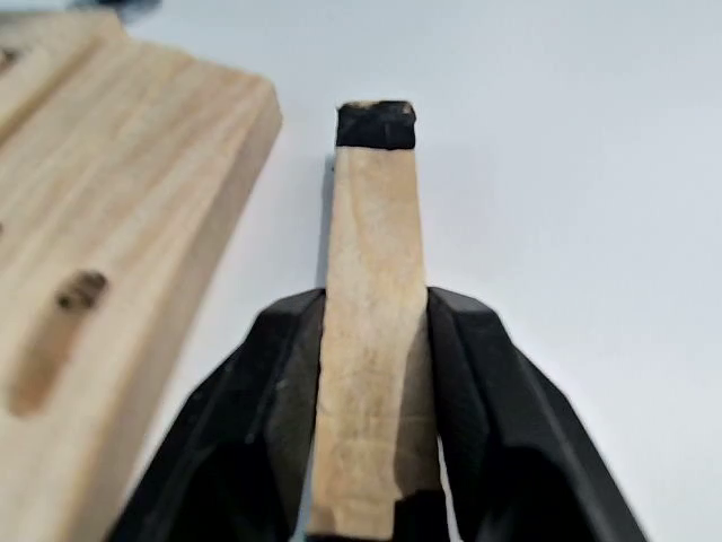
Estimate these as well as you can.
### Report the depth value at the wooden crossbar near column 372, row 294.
9.3 cm

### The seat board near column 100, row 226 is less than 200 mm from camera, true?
yes

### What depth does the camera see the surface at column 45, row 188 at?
10.1 cm

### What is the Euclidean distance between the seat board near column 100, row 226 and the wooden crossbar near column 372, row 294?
7.9 cm

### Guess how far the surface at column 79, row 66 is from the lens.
13.1 cm

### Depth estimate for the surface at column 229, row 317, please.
10.8 cm

